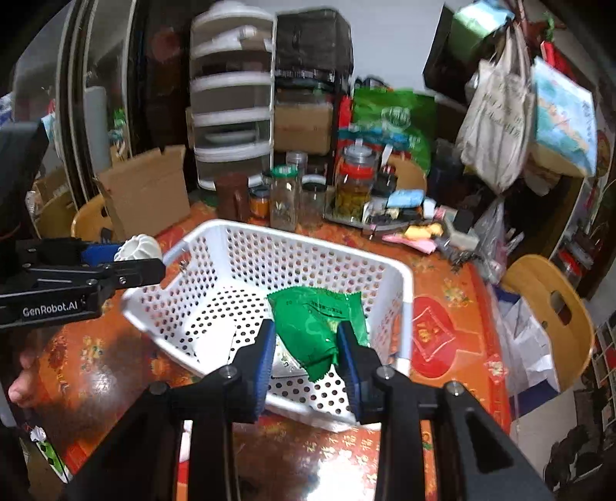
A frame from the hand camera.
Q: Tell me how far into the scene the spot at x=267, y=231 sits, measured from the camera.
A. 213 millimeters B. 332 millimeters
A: B. 332 millimeters
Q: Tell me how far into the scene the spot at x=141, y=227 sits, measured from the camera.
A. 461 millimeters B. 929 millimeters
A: A. 461 millimeters
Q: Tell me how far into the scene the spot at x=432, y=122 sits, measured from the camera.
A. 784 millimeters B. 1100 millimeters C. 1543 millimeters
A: A. 784 millimeters
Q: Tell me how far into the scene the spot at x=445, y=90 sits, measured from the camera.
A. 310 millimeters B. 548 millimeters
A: B. 548 millimeters
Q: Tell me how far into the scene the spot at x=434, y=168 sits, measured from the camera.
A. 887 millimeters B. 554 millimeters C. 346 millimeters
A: A. 887 millimeters
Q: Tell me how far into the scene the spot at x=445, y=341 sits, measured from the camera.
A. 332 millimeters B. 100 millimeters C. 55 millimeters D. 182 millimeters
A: A. 332 millimeters
